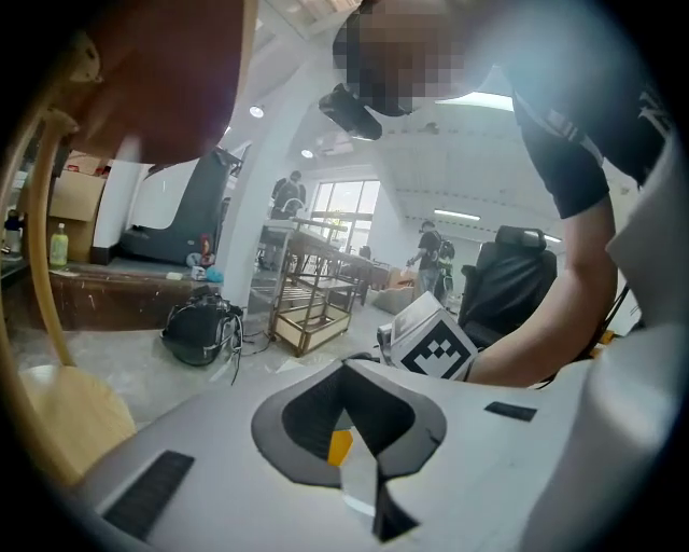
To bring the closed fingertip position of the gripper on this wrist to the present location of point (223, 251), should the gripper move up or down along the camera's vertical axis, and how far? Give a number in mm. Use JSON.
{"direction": "up", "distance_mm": 216}

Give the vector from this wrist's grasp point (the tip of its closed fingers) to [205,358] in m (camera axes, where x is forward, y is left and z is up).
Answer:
(0.401, 0.582, -0.292)

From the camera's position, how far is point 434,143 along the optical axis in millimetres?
1998

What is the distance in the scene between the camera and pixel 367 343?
52.17 inches

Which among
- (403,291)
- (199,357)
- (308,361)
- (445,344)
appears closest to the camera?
(445,344)

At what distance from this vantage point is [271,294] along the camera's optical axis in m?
1.205

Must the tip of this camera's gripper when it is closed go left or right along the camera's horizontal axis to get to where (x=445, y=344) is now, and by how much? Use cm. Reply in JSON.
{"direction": "right", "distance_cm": 8.3}

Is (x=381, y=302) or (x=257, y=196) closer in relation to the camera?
(x=257, y=196)

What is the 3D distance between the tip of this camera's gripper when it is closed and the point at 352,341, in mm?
1292

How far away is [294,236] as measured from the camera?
1024mm

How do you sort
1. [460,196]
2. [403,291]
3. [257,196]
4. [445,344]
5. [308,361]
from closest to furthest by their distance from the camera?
[445,344], [308,361], [257,196], [403,291], [460,196]

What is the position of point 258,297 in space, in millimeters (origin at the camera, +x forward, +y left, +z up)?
(1118, 625, -162)

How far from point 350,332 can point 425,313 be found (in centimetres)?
141.7

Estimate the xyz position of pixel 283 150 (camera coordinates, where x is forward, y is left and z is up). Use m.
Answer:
(1.054, 0.471, 0.978)

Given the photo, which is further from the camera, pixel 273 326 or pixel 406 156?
pixel 406 156

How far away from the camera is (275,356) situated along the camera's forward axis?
0.843 metres

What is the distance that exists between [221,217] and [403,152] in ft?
10.063

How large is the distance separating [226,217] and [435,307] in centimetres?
136.4

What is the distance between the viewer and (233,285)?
3.306 feet

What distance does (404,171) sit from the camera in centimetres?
307.0

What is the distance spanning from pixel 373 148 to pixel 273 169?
7.239 feet

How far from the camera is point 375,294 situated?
2996mm

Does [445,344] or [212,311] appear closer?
[445,344]

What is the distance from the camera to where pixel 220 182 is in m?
1.061

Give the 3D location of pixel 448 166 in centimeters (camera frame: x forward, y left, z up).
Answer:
(243.7, -197.5, 205.2)

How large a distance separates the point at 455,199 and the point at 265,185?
14.102ft

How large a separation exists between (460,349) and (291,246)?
1.035m
